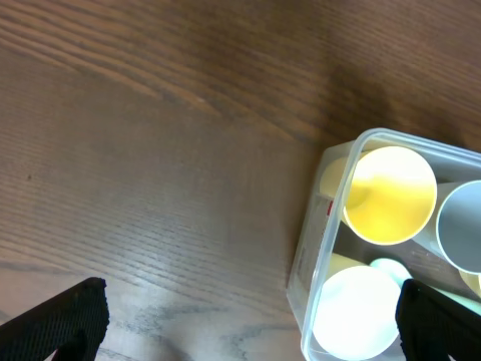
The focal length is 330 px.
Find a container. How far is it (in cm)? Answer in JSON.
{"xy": [460, 165], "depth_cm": 25.7}
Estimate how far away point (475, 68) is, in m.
0.345
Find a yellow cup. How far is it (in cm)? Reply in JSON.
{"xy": [391, 199], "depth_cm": 29.1}
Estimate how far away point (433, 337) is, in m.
0.072
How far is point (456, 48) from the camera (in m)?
0.341
